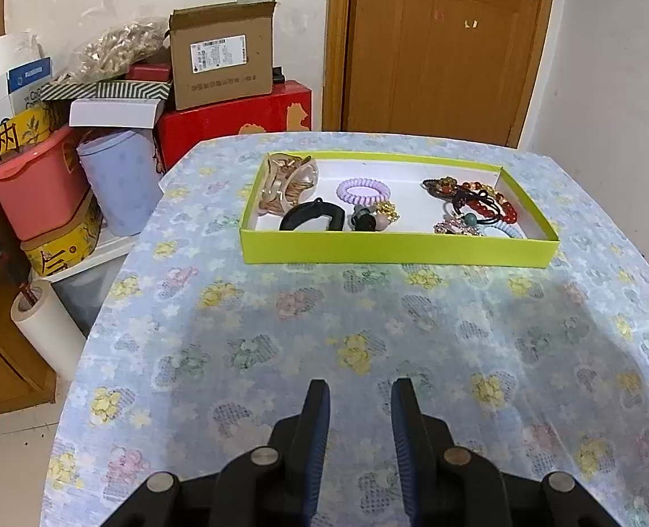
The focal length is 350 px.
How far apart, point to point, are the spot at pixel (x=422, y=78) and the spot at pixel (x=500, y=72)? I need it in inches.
14.8 inches
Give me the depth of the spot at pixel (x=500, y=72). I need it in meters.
1.087 meters
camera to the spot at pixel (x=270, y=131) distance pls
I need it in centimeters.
86.4 centimeters
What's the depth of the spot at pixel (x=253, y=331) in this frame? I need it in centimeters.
23.0 centimeters
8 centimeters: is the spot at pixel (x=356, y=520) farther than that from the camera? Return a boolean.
true
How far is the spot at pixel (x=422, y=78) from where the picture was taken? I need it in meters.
1.026 meters
